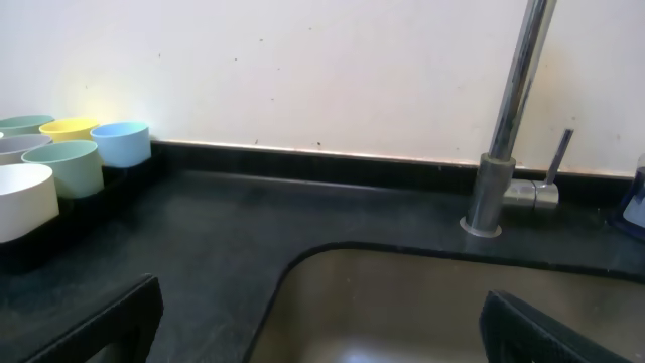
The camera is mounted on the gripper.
1. Test item: indicate whether the tap located at (509,121) is located left or right of the gripper.
The answer is right.
